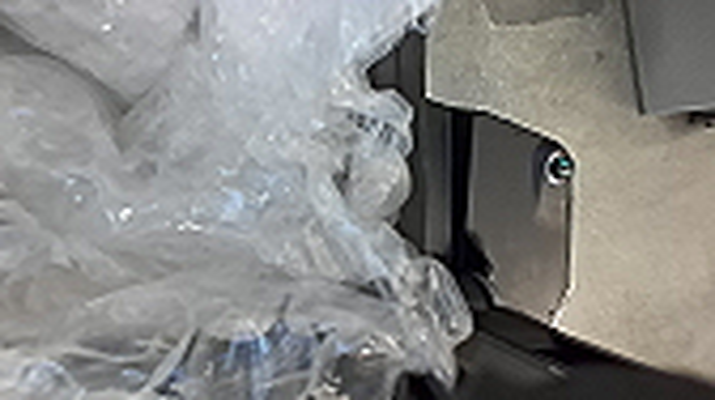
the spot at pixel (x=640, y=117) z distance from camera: 113.8 cm
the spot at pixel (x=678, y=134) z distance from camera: 116.6 cm
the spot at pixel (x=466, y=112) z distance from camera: 56.5 cm
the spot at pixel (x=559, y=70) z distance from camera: 101.0 cm
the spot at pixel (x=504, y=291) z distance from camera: 59.1 cm
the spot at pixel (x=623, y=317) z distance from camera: 121.6 cm
